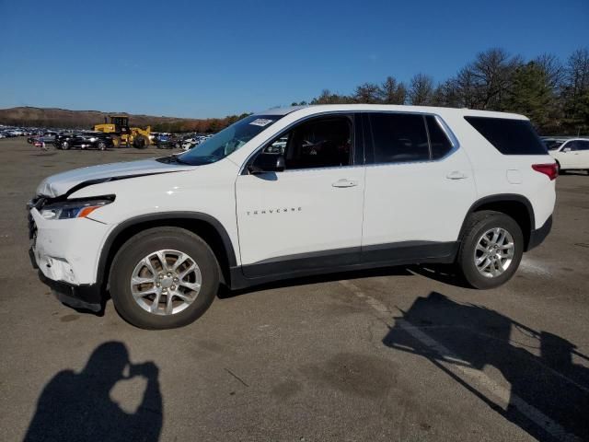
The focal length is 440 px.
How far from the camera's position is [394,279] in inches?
199

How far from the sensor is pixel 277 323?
3.86m

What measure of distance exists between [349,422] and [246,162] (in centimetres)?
210

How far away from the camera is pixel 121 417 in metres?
2.57

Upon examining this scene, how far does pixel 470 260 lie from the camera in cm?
459

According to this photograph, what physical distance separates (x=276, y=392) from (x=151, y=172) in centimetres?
192

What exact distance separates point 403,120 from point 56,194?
3.11 m

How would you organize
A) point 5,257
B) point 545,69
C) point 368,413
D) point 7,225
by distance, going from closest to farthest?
1. point 368,413
2. point 5,257
3. point 7,225
4. point 545,69

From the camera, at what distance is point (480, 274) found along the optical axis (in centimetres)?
469

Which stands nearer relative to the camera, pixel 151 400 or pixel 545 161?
pixel 151 400

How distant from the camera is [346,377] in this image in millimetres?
3021

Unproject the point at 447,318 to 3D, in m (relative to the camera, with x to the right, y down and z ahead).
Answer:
(1.39, 0.88, 4.02)

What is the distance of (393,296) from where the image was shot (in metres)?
4.52

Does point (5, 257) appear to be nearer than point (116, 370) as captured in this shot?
No

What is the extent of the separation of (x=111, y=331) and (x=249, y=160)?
1.79 m

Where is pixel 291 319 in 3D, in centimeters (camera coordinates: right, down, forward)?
(-3, 87, 395)

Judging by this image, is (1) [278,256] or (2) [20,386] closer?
(2) [20,386]

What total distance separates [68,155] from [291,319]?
32.7m

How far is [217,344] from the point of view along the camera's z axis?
3.46 metres

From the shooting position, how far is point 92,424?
2512 mm

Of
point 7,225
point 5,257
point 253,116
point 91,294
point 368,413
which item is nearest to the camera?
point 368,413

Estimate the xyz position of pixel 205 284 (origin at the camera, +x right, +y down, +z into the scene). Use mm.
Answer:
(-736, 522, 3682)

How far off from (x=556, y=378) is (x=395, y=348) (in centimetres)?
109
